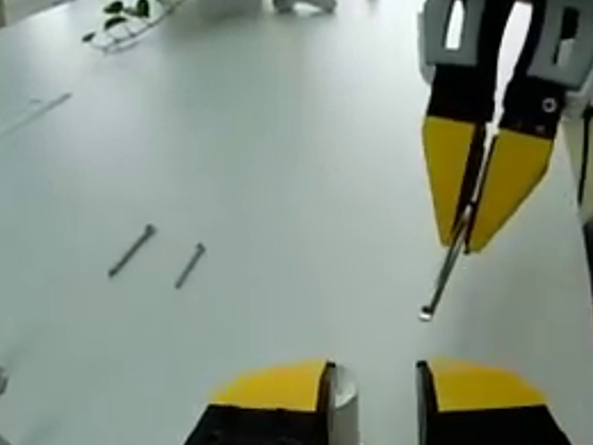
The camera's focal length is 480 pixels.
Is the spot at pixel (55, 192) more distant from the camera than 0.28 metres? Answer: yep
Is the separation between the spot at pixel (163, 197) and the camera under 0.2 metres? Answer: nope
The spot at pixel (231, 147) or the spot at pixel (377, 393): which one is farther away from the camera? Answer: When the spot at pixel (231, 147) and the spot at pixel (377, 393) are compared by camera distance, the farther is the spot at pixel (231, 147).
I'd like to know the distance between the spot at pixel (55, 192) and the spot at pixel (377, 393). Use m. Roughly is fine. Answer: The direct distance between the spot at pixel (55, 192) and the spot at pixel (377, 393) works out to 0.30 metres.
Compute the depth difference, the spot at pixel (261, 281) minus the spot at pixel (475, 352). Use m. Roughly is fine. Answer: The extra depth of the spot at pixel (261, 281) over the spot at pixel (475, 352) is 0.05 metres.
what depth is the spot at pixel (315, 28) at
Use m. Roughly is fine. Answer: The range from the camera to the spot at pixel (315, 28) is 0.73 metres.
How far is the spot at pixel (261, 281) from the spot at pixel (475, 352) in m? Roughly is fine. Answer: The direct distance between the spot at pixel (261, 281) and the spot at pixel (475, 352) works out to 0.13 metres.
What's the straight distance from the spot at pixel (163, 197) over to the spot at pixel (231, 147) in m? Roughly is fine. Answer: Between the spot at pixel (163, 197) and the spot at pixel (231, 147), the distance is 0.09 metres.
